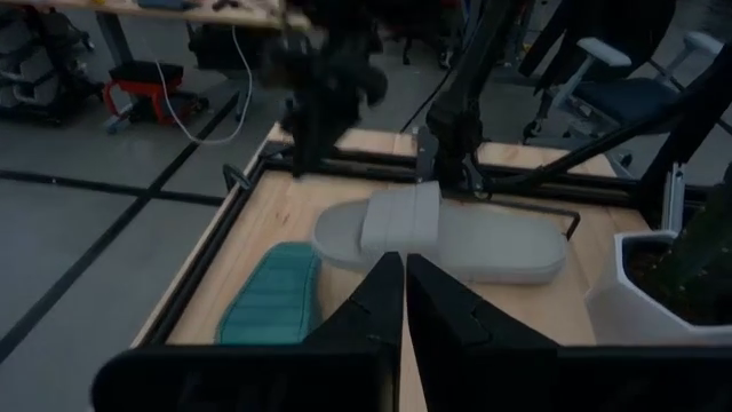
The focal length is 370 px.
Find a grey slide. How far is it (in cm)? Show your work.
Position in the image: (492, 246)
Opposite edges: (317, 220), (565, 241)
Span in pixels = √((565 − 317)² + (241 − 220)²) = 249 px
True span ≈ 25.8 cm
Distance from the camera = focal length × true span ÷ span in pixels = 370 × 25.8 ÷ 249 = 38.3 cm
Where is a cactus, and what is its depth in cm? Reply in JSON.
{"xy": [687, 280], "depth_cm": 37.1}
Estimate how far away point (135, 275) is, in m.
1.660
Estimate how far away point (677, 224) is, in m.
0.619
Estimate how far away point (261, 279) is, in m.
0.465
